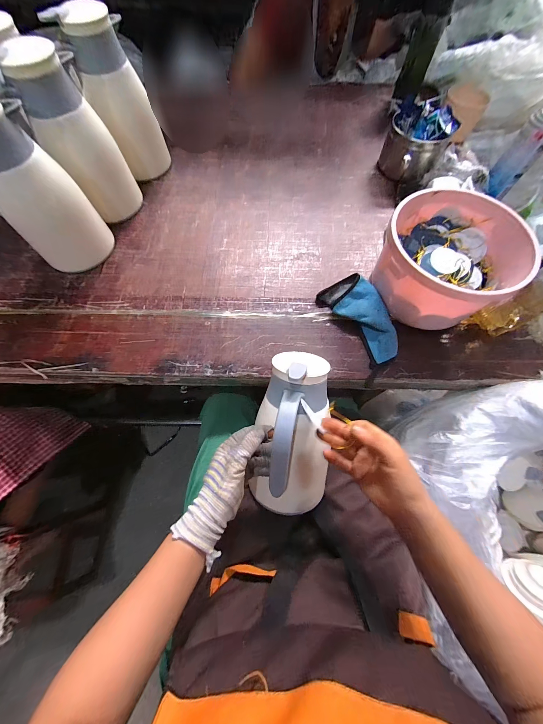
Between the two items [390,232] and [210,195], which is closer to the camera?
[390,232]

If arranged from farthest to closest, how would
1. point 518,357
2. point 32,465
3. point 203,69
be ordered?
1. point 203,69
2. point 32,465
3. point 518,357

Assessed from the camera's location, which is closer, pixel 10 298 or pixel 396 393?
pixel 10 298

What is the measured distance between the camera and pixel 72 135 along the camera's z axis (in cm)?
47.0

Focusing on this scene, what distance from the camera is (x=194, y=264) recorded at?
22.32 inches

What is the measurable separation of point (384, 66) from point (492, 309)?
1.210 m

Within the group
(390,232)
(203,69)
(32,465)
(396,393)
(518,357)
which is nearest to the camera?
(390,232)

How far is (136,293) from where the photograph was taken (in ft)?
1.762

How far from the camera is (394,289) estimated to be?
0.461 m

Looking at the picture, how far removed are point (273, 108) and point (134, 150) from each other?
1.643 feet

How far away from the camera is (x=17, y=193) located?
0.436 meters

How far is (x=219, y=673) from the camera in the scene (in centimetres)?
22.3

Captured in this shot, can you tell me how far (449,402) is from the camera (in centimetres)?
49.8

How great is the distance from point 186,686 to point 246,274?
559 millimetres

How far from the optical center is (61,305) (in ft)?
1.700

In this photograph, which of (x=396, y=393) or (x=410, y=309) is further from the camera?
(x=396, y=393)

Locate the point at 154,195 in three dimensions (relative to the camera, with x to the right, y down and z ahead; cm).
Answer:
(-28.0, -40.1, 64.8)

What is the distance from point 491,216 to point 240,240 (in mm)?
466

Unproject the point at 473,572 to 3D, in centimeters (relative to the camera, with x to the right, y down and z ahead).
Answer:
(21.5, 22.4, 28.7)

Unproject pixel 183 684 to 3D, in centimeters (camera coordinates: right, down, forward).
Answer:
(-7.0, 25.8, 21.6)

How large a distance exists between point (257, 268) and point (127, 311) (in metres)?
0.271

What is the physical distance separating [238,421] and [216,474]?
0.730 feet

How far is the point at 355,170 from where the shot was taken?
699 millimetres
